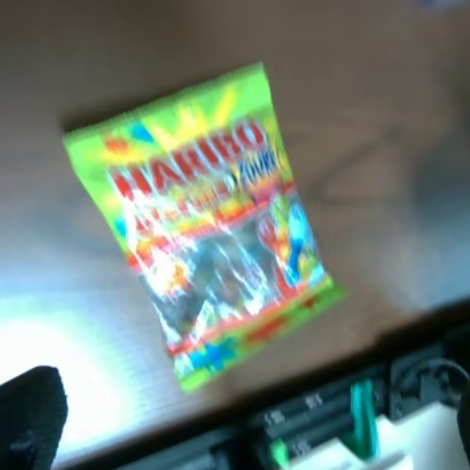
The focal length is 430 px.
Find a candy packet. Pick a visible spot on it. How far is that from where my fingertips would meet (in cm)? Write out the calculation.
Where the fingertips would meet: pixel (254, 391), depth ≈ 9.5 cm
Candy packet: pixel (183, 167), depth ≈ 27.2 cm
Ahead = object depth - fingertip depth = 27.2 - 9.5 = 17.7 cm
Right of the fingertips ≈ -4.7 cm
Down from the fingertips ≈ -7.9 cm
Straight-line distance = √(ahead² + right² + down²) = √(17.7² + (-4.7)² + (-7.9)²) = 19.9 cm
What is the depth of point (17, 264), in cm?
24.9
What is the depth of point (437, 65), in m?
0.384
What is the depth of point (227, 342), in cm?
31.7
